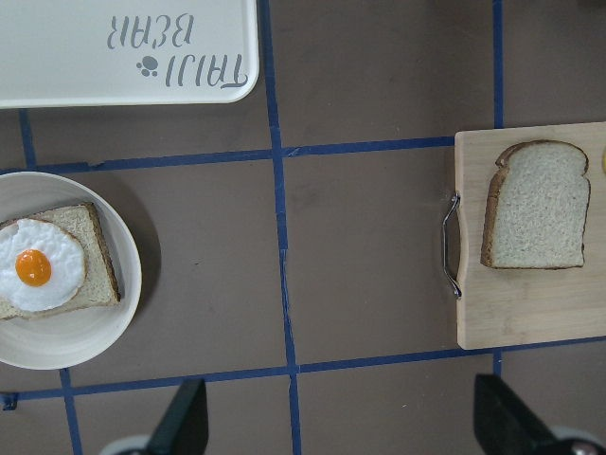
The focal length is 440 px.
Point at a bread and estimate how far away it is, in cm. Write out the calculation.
Pixel: (537, 203)
Edge pixels: (531, 267), (542, 140)
Apparent size = sqrt((542 - 531)^2 + (267 - 140)^2) = 127 px
Physical size: about 13.1 cm
Depth = focal length * physical size / apparent size = 440 * 13.1 / 127 = 45.4 cm
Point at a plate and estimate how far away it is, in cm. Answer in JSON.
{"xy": [63, 340], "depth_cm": 45.8}
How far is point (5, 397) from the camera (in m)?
0.470
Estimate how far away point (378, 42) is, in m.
0.443
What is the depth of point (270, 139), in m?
0.450
